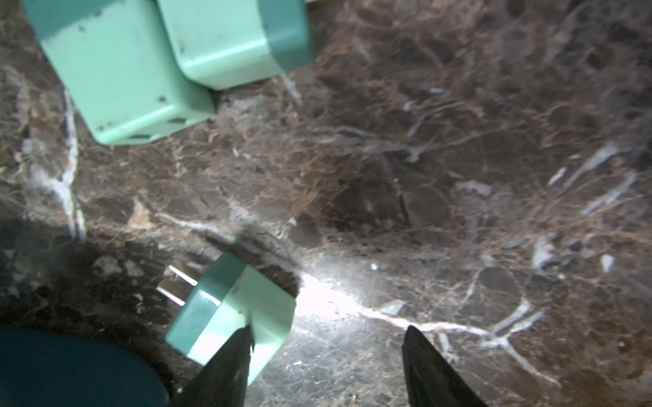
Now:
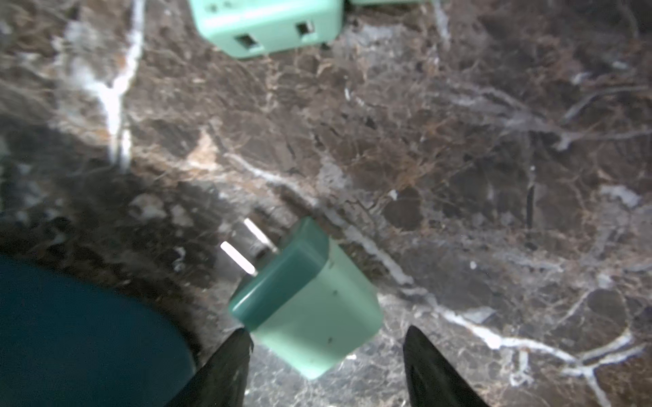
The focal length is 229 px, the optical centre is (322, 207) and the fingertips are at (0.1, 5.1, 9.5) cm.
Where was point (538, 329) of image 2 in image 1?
[447, 311]
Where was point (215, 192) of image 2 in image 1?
[155, 245]
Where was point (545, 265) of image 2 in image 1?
[434, 256]
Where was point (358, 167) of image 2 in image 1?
[259, 205]
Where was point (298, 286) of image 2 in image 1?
[211, 312]
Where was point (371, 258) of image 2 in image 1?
[290, 276]
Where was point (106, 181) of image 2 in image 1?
[71, 252]
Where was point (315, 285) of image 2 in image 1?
[223, 309]
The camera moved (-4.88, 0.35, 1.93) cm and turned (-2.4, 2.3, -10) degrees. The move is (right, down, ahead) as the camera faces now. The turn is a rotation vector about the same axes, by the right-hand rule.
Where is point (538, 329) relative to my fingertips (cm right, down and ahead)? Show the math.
In image 1: (447, 311)
Lens distortion: small
Without the rotation = (447, 311) rotated by (2.4, -2.3, 10) degrees = (415, 316)
Disparity in x = 415 - 538 = -123 px
Pixels from centre = 415 - 322 = 93 px
Depth = (focal length · move right - pixels from centre · move ahead) / disparity = (229 · (-4.88) - 93 · 1.93) / (-123) = (-1117.52 - 179.49) / (-123) = -1297.01 / (-123) = 10.5 cm
Right of the camera ≈ 9.9 cm
Down from the camera ≈ 5.2 cm
From the fingertips = (right, down, depth) - fingertips = (9.9, 5.2, 10.5) - (0.1, 5.1, 9.5) = (9.8, 0.1, 1.0) cm
If I closed now, would that point be between the fingertips? no
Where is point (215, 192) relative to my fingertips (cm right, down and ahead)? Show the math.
In image 1: (155, 245)
Lens distortion: small
Without the rotation = (155, 245) rotated by (2.4, -2.3, 10) degrees = (138, 205)
Disparity in x = 138 - 215 = -77 px
Pixels from centre = 138 - 322 = -184 px
Depth = (focal length · move right - pixels from centre · move ahead) / disparity = (229 · (-4.88) - (-184) · 1.93) / (-77) = (-1117.52 - (-355.12)) / (-77) = -762.4 / (-77) = 9.9 cm
Right of the camera = (x - centre x) · depth / focal length = (215 - 322) · 9.9 / 229 = -4.6 cm
Down from the camera = (y - centre y) · depth / focal length = (192 - 207) · 9.9 / 229 = -0.6 cm
From the fingertips = (right, down, depth) - fingertips = (-4.6, -0.6, 9.9) - (0.1, 5.1, 9.5) = (-4.7, -5.7, 0.4) cm
If I closed now, would that point be between the fingertips? no
